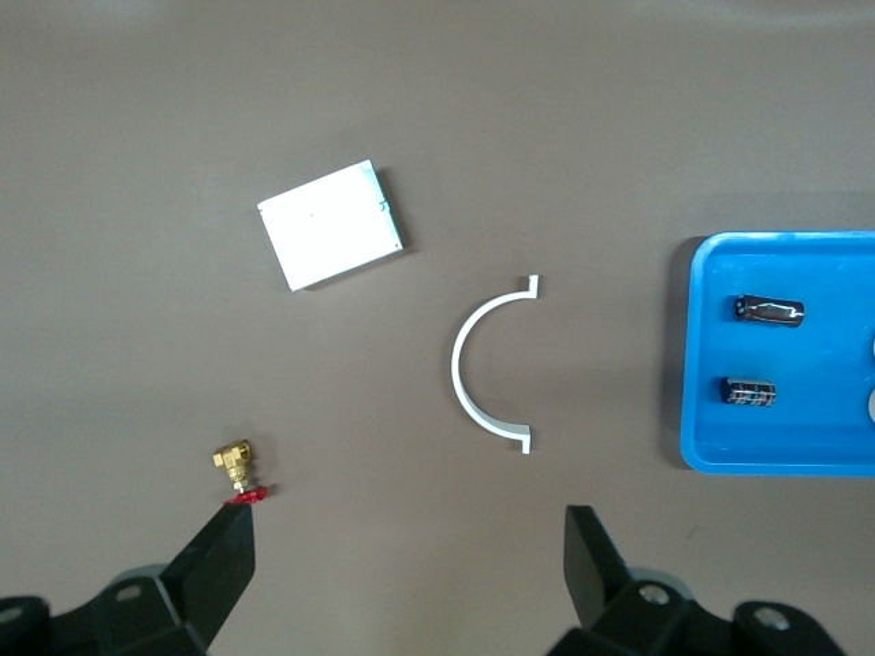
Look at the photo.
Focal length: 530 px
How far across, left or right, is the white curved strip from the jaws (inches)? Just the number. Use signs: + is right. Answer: 3.6
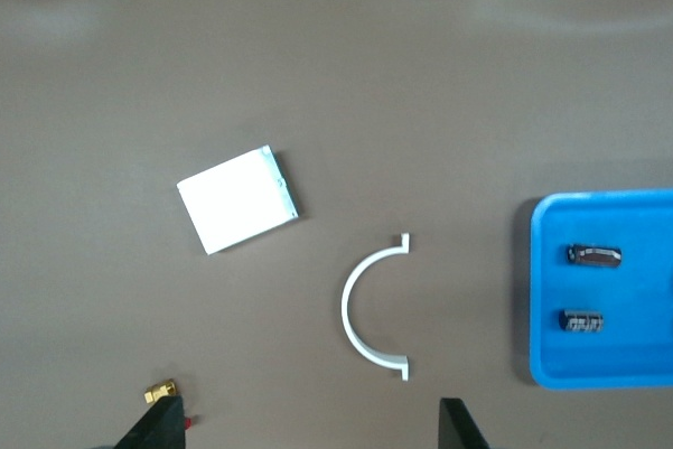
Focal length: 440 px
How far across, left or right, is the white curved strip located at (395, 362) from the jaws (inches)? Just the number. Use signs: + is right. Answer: 3.5
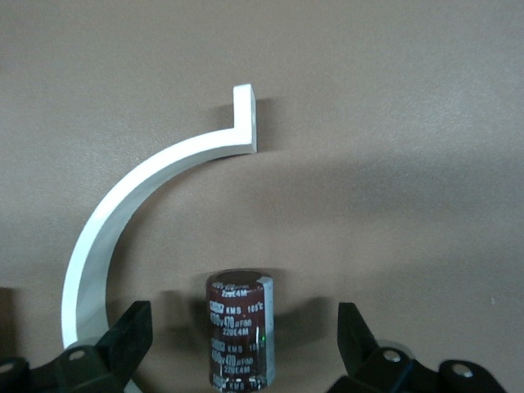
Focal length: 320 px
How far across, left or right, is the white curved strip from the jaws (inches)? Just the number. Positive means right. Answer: -2.8
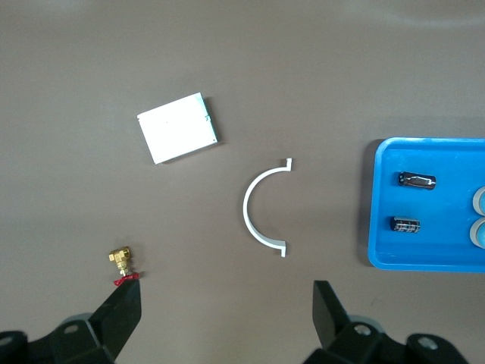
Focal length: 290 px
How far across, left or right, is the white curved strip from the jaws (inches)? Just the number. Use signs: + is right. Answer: 2.9
